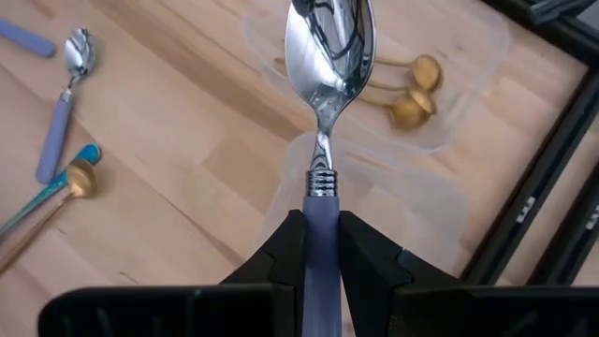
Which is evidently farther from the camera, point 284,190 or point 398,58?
point 398,58

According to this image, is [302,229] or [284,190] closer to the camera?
[302,229]

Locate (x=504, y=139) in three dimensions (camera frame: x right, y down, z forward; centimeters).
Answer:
(21.5, -3.2, 31.3)

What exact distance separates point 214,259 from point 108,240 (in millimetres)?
107

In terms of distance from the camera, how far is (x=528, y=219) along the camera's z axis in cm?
28.3

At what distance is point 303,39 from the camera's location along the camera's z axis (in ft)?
0.352

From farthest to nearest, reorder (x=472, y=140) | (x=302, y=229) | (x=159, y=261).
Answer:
1. (x=472, y=140)
2. (x=159, y=261)
3. (x=302, y=229)

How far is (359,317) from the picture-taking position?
0.267ft

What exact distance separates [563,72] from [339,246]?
1.252ft

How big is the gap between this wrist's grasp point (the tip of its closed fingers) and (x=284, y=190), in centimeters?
19.6

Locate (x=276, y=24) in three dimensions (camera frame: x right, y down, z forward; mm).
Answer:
(-23, -162, 339)

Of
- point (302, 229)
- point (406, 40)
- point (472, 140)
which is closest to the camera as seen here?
point (302, 229)

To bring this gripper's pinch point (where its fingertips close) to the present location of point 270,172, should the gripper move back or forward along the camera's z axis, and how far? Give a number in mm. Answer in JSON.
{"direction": "forward", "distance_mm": 198}

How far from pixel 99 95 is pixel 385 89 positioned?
0.996 ft

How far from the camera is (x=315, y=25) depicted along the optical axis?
107mm

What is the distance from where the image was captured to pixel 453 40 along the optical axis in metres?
0.335

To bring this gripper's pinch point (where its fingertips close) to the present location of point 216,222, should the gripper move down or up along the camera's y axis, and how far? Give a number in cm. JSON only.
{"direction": "down", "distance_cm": 3.3}

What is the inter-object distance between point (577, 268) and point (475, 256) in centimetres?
8.3

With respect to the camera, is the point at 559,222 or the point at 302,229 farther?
the point at 559,222

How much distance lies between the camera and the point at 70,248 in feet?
0.960

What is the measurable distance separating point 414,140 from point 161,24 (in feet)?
0.996

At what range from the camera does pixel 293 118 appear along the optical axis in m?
0.318

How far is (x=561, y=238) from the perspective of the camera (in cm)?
28.6

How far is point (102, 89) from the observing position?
1.061 ft

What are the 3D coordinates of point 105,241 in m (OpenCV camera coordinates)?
(-0.187, 0.070, 0.294)

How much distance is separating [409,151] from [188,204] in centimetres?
22.9

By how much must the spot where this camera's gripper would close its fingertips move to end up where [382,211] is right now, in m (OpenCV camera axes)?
(0.073, 0.022, 0.191)
